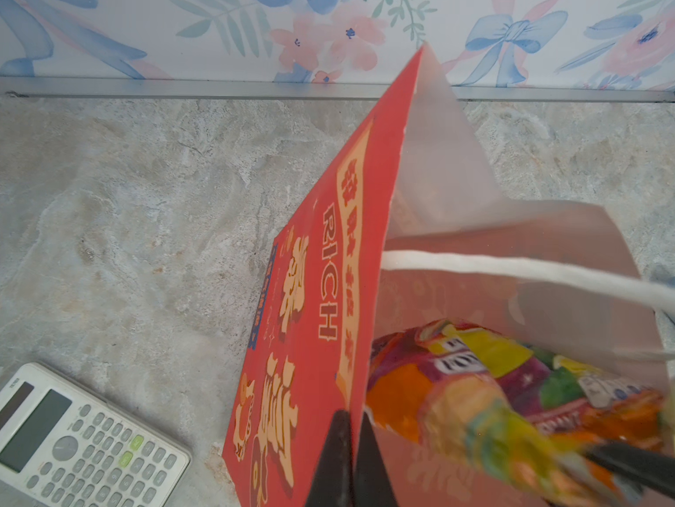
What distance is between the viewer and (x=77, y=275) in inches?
12.38

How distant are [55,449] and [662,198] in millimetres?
886

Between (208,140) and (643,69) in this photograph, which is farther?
(643,69)

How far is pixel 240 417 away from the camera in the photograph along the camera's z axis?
0.758ft

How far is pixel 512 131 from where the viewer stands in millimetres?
458

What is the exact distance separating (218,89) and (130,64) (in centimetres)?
9.8

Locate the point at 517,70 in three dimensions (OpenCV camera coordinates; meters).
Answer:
(0.296, -0.281, 0.469)

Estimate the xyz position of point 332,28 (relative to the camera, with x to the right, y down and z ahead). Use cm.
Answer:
(-0.5, -25.5, 36.1)

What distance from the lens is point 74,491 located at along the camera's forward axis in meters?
0.264

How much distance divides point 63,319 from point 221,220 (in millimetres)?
171

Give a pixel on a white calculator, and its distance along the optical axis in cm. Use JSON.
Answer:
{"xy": [72, 442], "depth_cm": 27.1}

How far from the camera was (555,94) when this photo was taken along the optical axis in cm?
50.4

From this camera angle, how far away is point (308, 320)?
0.429 feet

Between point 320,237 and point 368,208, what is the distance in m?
0.044

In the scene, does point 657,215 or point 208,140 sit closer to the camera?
point 208,140

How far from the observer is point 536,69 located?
18.62 inches

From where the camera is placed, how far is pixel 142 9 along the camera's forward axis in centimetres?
31.6
